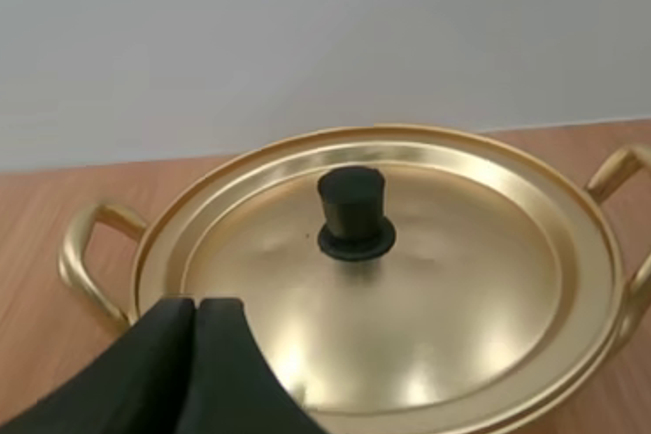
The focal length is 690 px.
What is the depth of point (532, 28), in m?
0.398
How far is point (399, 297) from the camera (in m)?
0.208
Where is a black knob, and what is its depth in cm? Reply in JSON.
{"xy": [355, 209], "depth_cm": 21.9}
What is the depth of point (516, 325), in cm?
19.6
